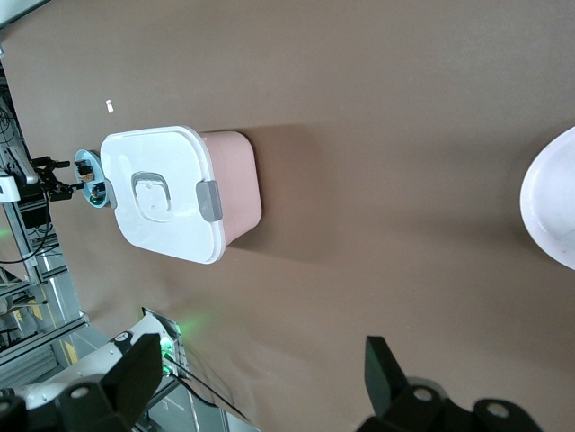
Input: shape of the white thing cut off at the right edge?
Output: It looks round.
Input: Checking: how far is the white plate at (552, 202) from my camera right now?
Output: approx. 0.408 metres
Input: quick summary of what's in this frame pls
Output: A pink plastic box with a white lid lies on a plain brownish surface, with a white dish partly in view at the right, robot hardware on the left and black gripper fingers along the bottom.
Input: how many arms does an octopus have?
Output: Eight arms
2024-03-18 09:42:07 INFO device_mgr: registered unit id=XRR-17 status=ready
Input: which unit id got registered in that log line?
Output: The registered unit id is XRR-17.
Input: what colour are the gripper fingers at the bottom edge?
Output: The gripper fingers are black.
